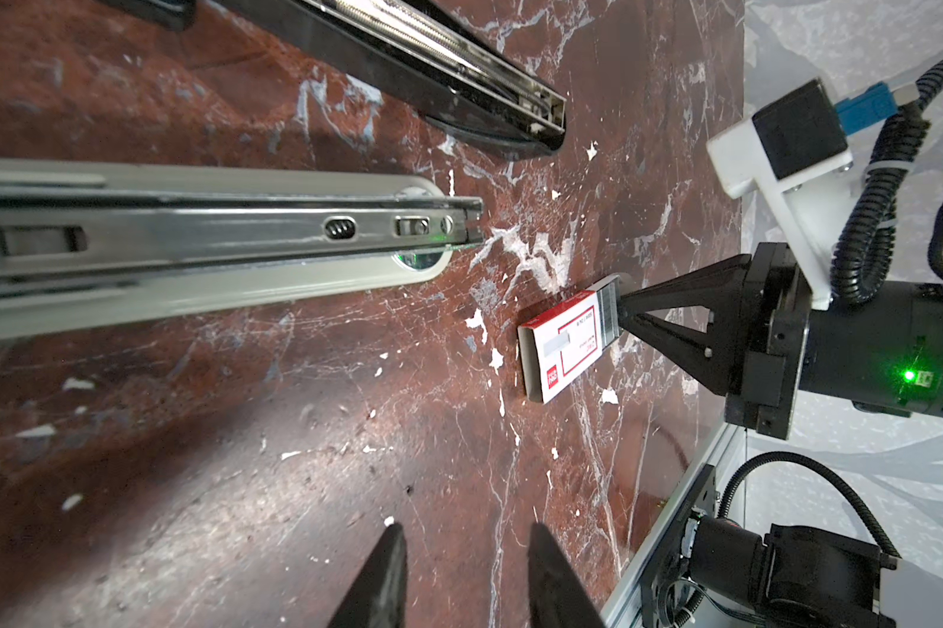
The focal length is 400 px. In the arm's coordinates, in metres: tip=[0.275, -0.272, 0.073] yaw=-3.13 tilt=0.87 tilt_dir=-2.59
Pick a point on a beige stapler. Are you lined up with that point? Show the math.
Beige stapler: pixel (177, 230)
Where the gripper would land, going straight down: (331, 468)
Gap right in the picture ~ -0.046 m
Gap up in the picture ~ 0.069 m
Picture right, in the arm's axes = (cos(yaw), sin(yaw)) = (cos(-3.13), sin(-3.13)) = (-1.000, -0.012)
Picture up, in the arm's axes = (-sin(yaw), cos(yaw)) = (0.012, -1.000)
Move = gap right * picture right + gap up * picture up = -0.046 * (-1.000, -0.012) + 0.069 * (0.012, -1.000) = (0.047, -0.068) m
Target = tip + move = (0.275, -0.272) + (0.047, -0.068) = (0.322, -0.340) m
Distance to move = sqrt(0.047**2 + (-0.068)**2) = 0.083 m
Lined up (within 0.02 m)? 0.083 >= 0.02, so no
